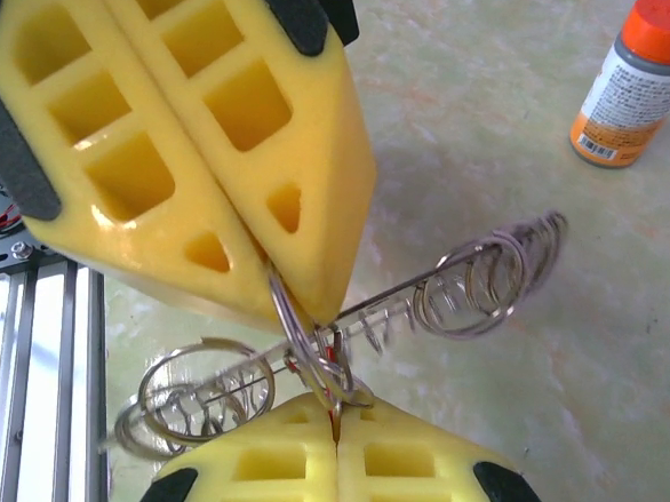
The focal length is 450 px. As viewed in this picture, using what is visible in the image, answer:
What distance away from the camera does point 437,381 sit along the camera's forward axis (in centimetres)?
26.5

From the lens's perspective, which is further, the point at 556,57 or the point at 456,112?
the point at 556,57

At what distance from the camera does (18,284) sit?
0.32 m

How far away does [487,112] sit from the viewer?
378 millimetres

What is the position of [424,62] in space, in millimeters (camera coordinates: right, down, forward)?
(85, -179, 419)

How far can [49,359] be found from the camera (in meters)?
0.29

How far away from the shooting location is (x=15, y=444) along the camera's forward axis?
0.868 ft

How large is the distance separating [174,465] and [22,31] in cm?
6.7

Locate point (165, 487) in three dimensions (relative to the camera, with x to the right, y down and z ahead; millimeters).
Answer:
(-23, 32, 60)

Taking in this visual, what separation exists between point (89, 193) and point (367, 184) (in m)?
0.04

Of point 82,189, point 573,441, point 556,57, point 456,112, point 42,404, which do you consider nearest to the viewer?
point 82,189

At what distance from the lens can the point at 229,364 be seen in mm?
279

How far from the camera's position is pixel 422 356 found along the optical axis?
0.899 ft

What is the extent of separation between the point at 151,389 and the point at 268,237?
0.25 m

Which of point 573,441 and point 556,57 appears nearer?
point 573,441

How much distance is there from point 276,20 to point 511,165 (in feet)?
1.06

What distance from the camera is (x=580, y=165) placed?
1.123 ft

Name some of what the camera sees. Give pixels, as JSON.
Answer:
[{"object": "red-tagged key", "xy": [329, 351]}, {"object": "keyring", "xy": [287, 316]}]
